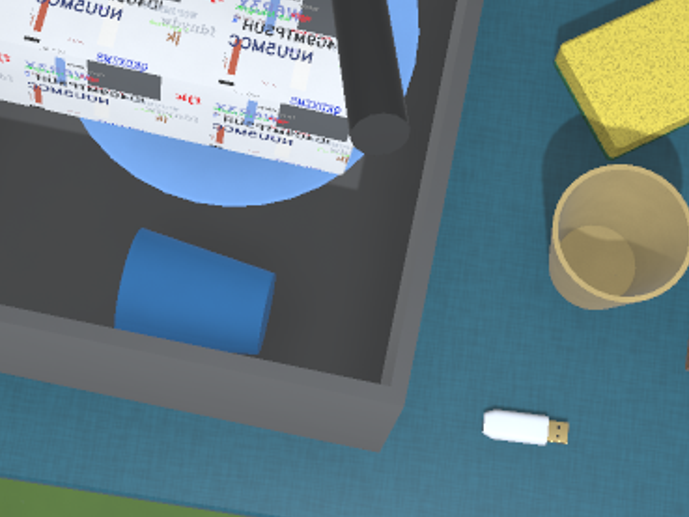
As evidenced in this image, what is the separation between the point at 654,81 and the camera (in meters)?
0.829

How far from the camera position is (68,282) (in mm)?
818

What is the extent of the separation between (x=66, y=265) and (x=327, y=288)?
0.518 feet

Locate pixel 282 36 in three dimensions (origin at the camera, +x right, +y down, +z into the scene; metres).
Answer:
(-0.030, -0.108, 0.662)

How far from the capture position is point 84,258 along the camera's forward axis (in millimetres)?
822

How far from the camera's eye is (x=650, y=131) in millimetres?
822

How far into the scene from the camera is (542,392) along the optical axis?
81.3 cm

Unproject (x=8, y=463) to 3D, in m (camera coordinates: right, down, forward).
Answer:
(-0.196, 0.120, 0.796)

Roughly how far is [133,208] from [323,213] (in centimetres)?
11.6

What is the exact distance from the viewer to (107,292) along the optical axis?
818mm

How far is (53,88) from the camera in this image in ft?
2.216

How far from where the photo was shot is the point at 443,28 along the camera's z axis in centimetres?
86.1
